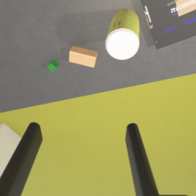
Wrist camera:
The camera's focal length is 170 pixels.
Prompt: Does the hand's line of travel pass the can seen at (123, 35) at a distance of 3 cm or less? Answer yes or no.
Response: No.

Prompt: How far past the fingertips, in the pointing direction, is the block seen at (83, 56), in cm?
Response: Approximately 36.4 cm.

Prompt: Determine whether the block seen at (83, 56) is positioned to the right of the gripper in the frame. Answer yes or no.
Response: No.

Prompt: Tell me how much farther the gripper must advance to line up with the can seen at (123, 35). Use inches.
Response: Approximately 9.2 in.

